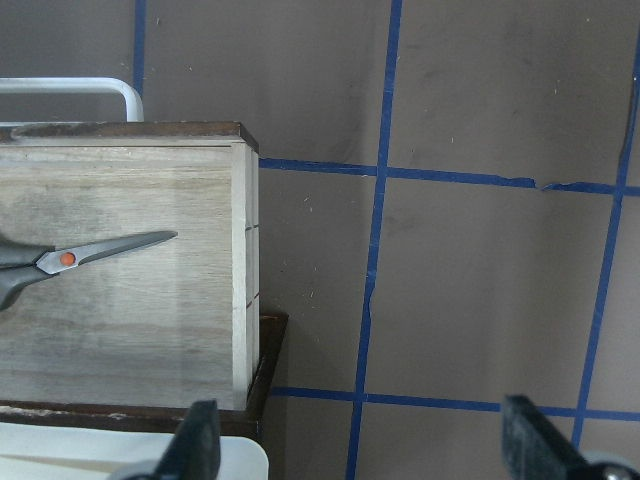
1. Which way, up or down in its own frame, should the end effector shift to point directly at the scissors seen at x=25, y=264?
You'd move up.
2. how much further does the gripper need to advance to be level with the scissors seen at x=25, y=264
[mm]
I'd say 185 mm.
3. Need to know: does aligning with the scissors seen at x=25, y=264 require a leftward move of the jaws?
yes
